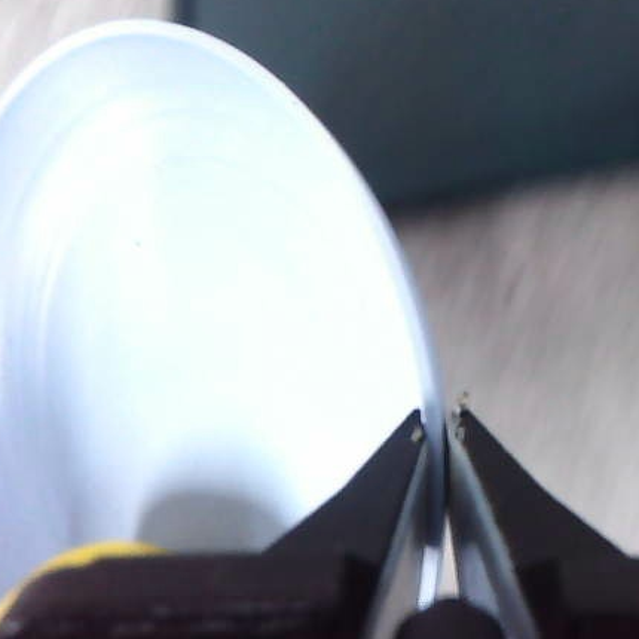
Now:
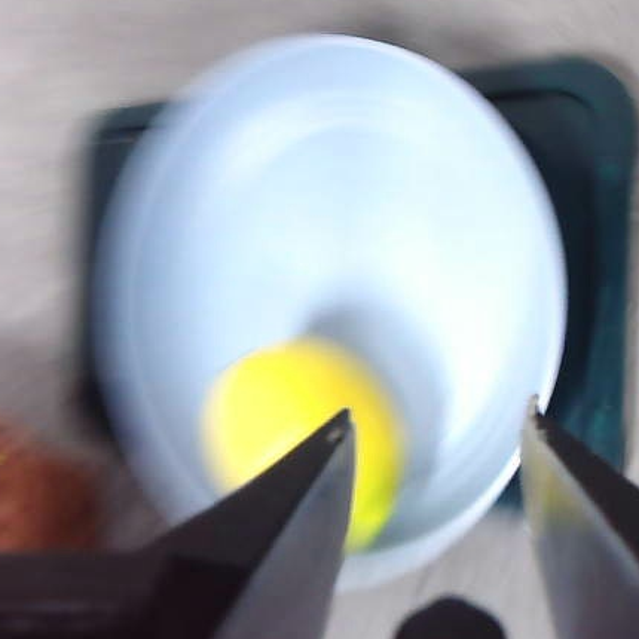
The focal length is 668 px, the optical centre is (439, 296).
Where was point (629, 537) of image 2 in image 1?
on the gripper
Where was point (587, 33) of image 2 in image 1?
out of view
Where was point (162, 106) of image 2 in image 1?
out of view
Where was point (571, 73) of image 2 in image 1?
out of view
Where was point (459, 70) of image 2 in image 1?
out of view
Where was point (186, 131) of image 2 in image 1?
out of view
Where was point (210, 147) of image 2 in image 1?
out of view
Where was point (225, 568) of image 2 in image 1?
on the gripper
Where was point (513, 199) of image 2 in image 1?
out of view
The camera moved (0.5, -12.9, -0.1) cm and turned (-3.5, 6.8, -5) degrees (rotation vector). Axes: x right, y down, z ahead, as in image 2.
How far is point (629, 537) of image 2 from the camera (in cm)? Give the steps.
Match in image 1: it moves with the camera, so can't triangulate
Depth by eye ~ 8.4 cm
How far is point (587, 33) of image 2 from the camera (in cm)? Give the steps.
Match in image 1: out of view, so can't triangulate
Depth by eye ~ 23.2 cm
